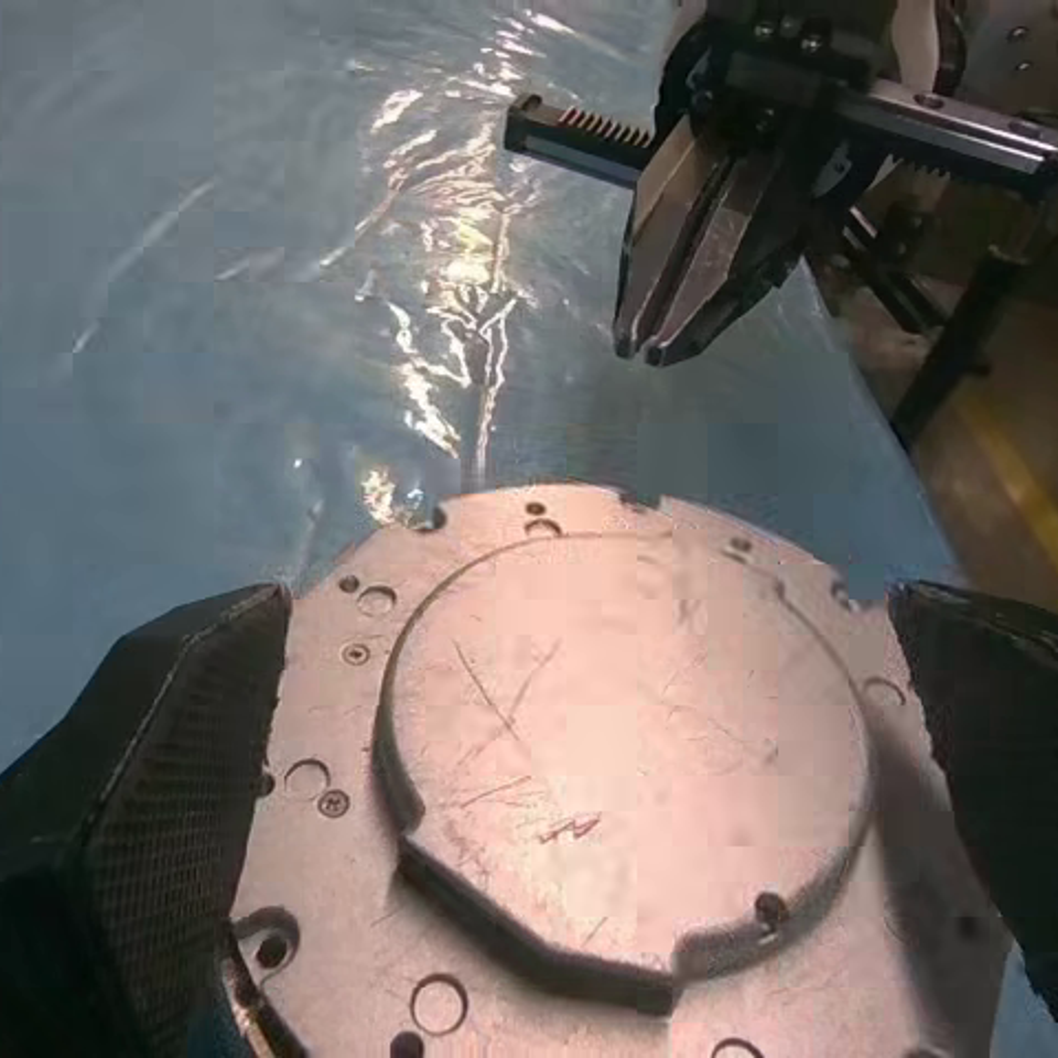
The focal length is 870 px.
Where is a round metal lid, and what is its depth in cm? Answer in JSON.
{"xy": [620, 748], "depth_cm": 9.1}
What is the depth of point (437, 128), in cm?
39.2
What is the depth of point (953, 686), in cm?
8.8
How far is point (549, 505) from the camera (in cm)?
12.7
